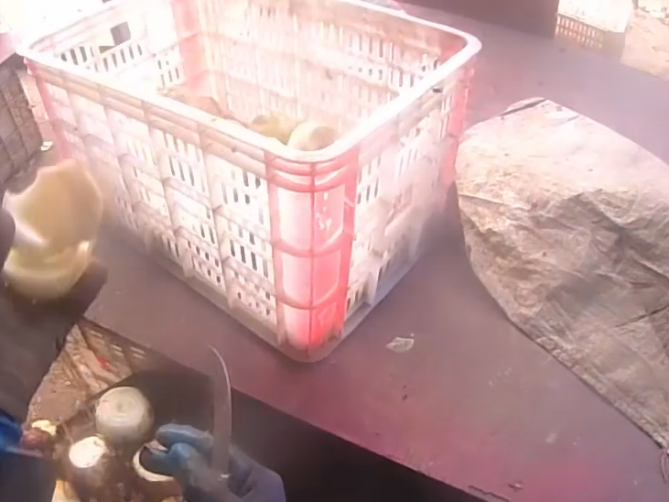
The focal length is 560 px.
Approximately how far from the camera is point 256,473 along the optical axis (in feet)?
1.09

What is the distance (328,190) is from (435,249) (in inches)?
9.35

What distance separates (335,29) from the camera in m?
0.65

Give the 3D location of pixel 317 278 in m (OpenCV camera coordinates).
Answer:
(-0.016, 0.024, 0.510)

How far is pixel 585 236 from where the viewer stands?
61.0 cm

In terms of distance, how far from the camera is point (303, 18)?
2.195 feet

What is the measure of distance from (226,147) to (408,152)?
7.54 inches

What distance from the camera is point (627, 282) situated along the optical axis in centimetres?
57.4

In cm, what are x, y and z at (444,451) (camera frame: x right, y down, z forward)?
(11.6, 18.8, 52.0)

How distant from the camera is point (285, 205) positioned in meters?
0.46

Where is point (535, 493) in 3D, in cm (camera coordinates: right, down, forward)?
(20.6, 21.8, 48.2)

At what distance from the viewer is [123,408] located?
0.57 metres

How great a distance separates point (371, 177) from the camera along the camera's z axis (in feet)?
1.65

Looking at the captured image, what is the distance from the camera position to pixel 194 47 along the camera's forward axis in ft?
2.56
